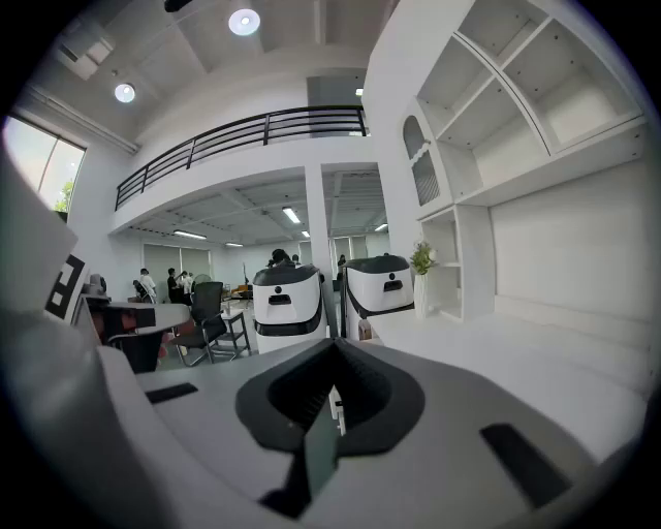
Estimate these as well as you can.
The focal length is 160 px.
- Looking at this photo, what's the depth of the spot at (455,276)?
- ~0.81 m
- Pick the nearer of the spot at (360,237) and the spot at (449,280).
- the spot at (449,280)
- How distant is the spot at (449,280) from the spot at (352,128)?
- ~2.69 m
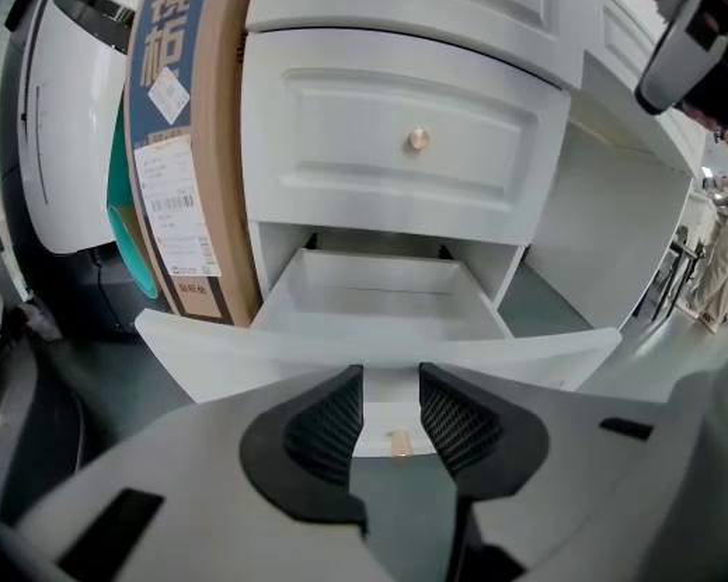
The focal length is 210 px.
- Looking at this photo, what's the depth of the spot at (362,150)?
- ~0.19 m
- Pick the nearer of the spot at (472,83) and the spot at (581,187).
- the spot at (472,83)
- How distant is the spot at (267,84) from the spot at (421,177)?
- ~0.19 m
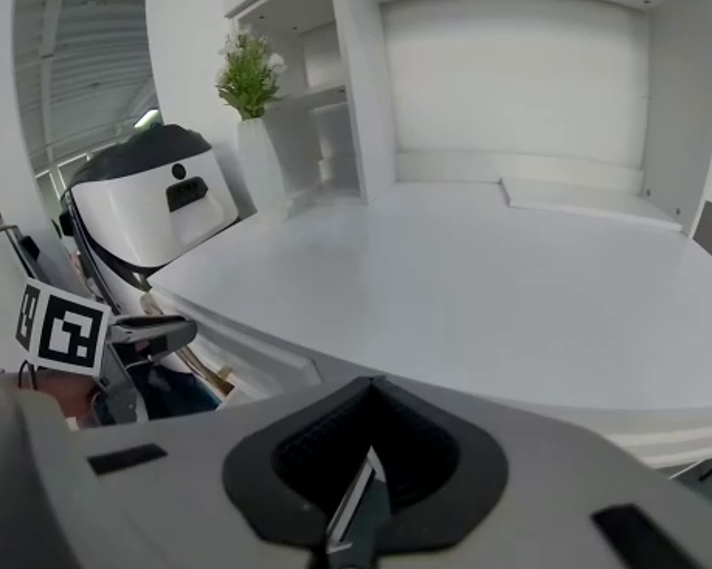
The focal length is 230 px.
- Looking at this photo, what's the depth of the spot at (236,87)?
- ~0.31 m
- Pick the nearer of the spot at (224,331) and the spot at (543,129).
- the spot at (224,331)
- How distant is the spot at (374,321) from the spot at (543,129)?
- ~0.63 m
